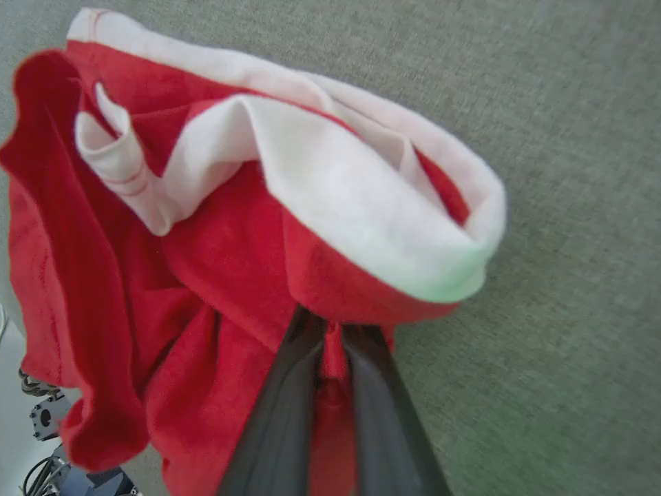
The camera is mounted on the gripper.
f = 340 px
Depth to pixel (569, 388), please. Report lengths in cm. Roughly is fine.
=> 10 centimeters, roughly.
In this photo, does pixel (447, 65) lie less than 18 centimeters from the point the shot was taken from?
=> yes
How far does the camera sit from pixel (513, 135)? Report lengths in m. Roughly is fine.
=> 0.11 meters.
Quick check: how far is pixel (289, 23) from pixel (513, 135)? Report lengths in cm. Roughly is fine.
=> approx 10 centimeters
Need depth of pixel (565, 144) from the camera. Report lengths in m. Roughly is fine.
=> It's roughly 0.10 meters from the lens.
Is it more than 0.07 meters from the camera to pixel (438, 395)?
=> yes
